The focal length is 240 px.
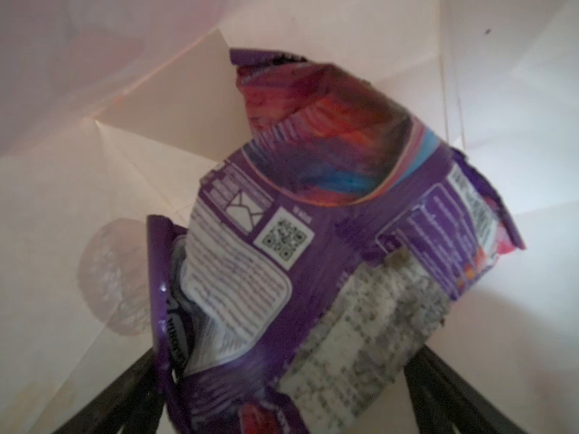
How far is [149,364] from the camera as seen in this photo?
81 mm

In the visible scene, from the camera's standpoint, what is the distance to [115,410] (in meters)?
0.065

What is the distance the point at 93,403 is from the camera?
0.214ft

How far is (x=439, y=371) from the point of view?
76mm

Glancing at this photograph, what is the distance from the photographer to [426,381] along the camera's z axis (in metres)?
0.080

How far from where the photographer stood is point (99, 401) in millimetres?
66
